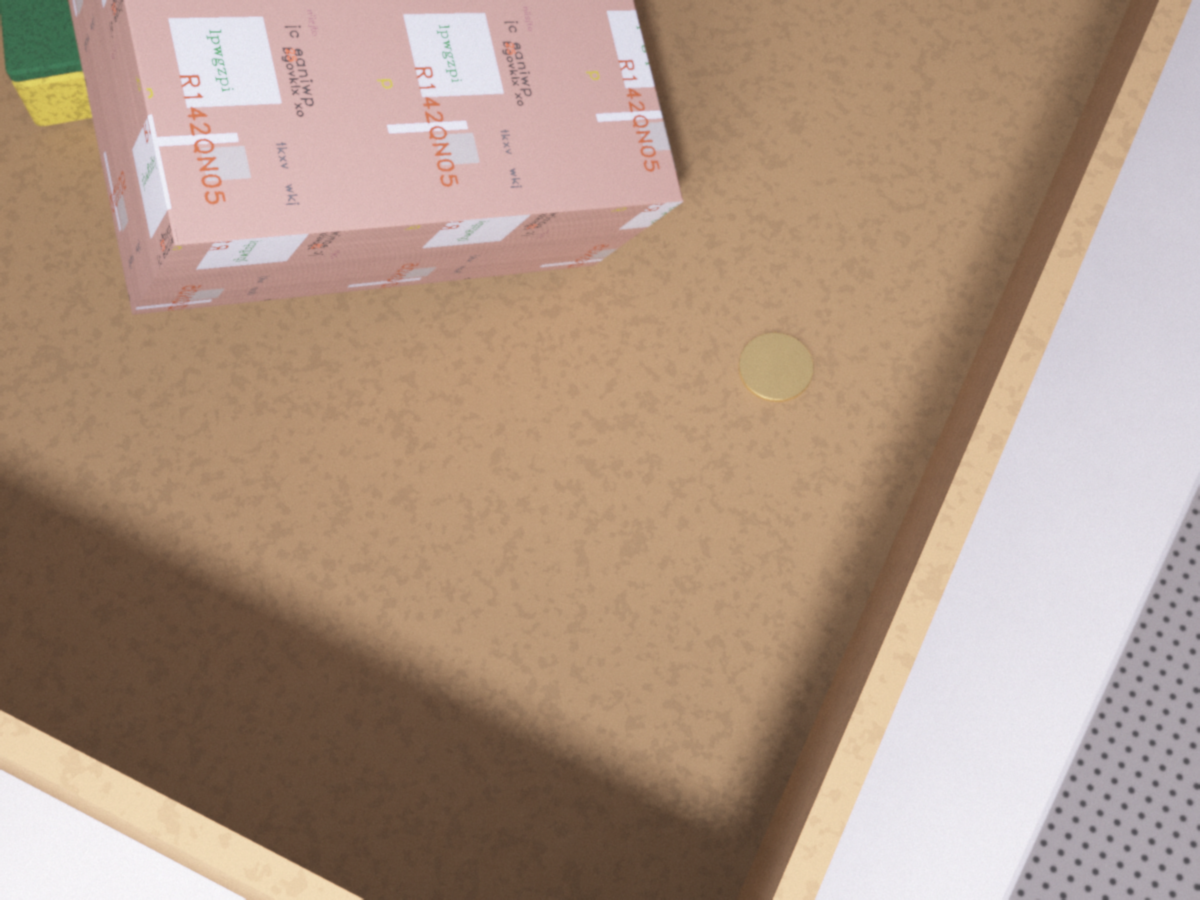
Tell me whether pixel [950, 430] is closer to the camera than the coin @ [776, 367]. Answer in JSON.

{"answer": true}

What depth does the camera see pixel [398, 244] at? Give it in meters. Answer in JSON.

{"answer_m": 0.443}

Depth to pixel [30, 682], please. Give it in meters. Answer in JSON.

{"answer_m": 0.466}

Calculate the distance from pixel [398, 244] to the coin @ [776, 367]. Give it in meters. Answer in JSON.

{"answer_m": 0.136}

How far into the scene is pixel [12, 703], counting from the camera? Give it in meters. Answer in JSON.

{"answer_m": 0.463}

